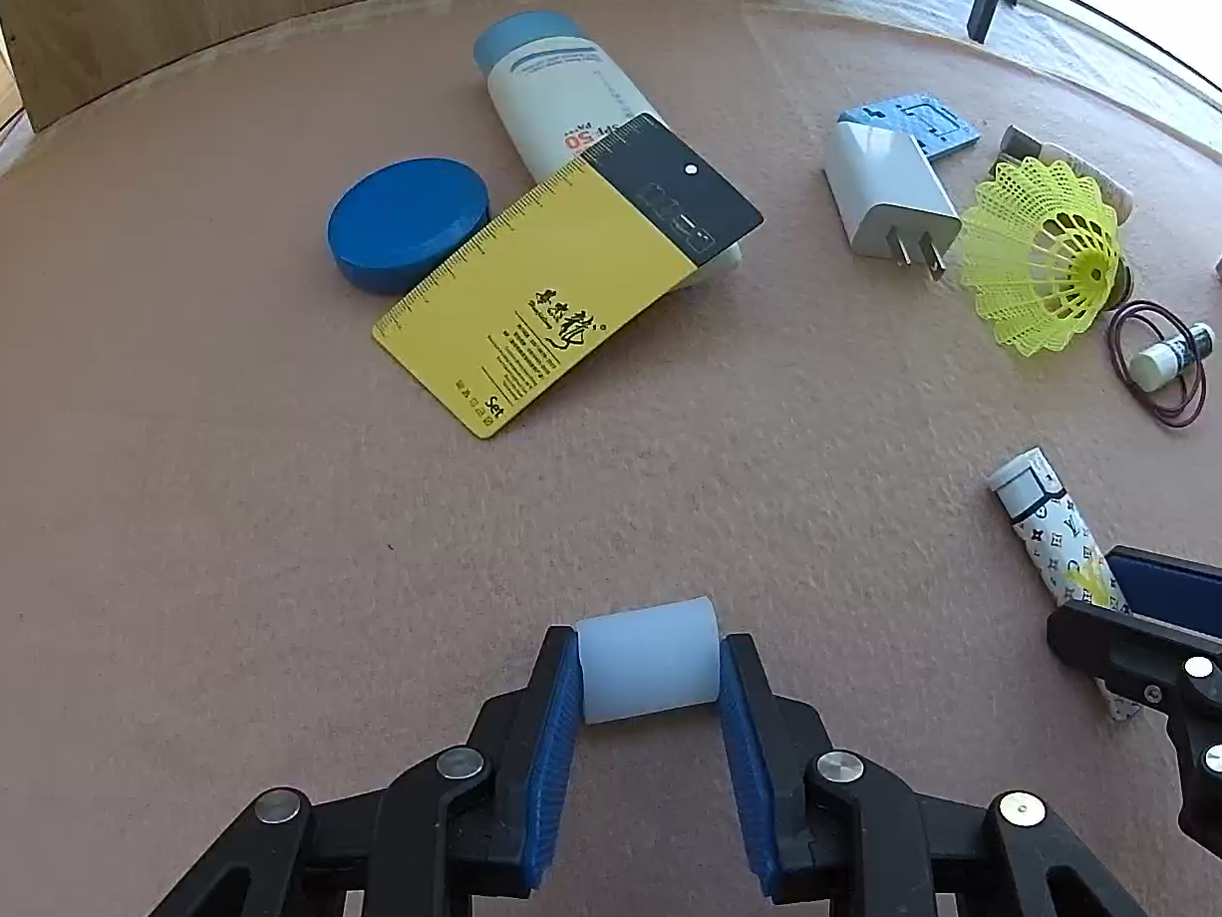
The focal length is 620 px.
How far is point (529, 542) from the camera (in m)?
0.138
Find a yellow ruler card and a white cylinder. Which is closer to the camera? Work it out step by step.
Yellow ruler card: at (637, 213), depth ~ 15.0 cm
White cylinder: at (648, 659), depth ~ 11.9 cm
Depths: 11.9 < 15.0
Closer to the camera: white cylinder
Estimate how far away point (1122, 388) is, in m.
0.177
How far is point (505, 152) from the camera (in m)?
0.188
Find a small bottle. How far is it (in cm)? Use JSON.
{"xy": [1169, 357], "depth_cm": 16.8}
